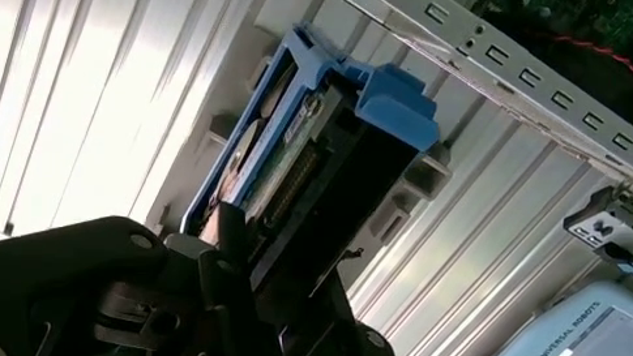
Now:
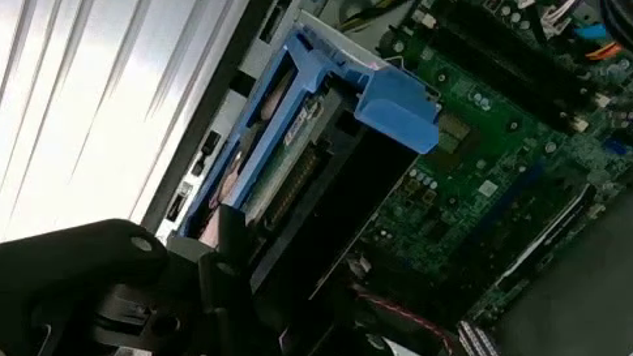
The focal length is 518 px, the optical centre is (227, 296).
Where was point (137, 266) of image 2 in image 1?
on the gripper
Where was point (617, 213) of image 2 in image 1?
out of view
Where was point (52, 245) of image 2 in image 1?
on the gripper
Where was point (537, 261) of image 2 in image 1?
out of view
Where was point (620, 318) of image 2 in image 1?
out of view
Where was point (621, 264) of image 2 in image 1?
out of view
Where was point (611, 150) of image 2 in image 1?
out of view
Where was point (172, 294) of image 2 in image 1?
on the gripper
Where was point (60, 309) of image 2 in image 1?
on the gripper
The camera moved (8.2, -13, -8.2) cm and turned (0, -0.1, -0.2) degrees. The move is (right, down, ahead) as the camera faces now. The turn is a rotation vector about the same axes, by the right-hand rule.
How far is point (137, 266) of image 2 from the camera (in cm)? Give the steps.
Match in image 1: it moves with the camera, so can't triangulate
Estimated depth ≈ 10.4 cm
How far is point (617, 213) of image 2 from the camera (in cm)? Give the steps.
Match in image 1: out of view, so can't triangulate
Estimated depth ≈ 43.6 cm
